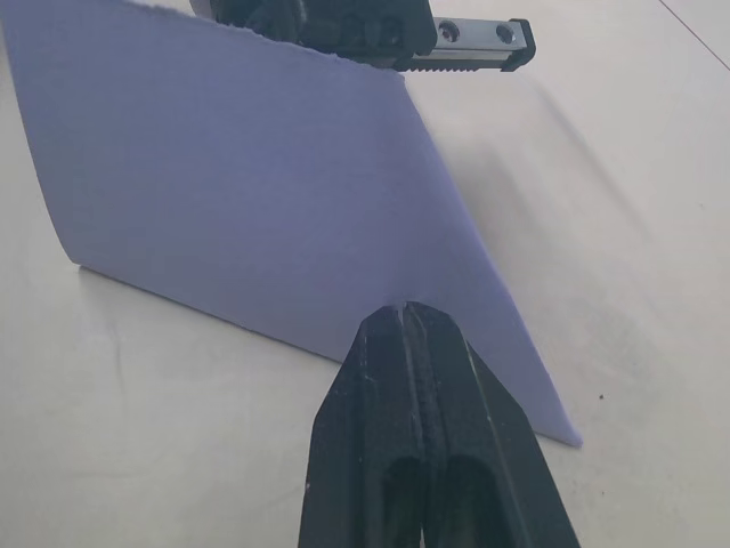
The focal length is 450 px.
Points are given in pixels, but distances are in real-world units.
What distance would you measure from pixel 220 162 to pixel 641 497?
0.135 m

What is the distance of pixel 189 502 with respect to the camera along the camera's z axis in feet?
0.339

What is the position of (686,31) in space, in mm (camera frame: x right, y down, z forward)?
(199, -148, 274)

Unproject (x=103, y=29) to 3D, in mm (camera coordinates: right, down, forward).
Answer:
(-46, -43, 78)

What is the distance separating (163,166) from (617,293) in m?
0.149

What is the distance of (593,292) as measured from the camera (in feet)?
0.511

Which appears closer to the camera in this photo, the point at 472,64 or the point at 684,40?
the point at 472,64

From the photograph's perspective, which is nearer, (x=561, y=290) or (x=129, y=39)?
(x=129, y=39)

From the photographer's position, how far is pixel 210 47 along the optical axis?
76 millimetres

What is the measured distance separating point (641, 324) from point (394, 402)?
0.411 ft

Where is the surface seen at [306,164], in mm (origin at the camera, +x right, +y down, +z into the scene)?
(-11, -20, 86)

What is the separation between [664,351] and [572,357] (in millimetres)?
35

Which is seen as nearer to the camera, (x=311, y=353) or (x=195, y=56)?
(x=195, y=56)

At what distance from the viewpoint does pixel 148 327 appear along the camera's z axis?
0.122 m

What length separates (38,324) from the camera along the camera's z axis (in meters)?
0.119

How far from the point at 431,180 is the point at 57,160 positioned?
83 millimetres

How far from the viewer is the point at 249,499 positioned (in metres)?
0.105

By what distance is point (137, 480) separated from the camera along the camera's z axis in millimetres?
105

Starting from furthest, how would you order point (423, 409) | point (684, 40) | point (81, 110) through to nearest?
point (684, 40) > point (81, 110) > point (423, 409)

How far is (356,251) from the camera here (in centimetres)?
9.4

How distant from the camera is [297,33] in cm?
9.3

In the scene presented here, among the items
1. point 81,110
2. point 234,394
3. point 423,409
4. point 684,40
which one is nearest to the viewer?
point 423,409

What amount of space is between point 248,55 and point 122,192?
46 mm
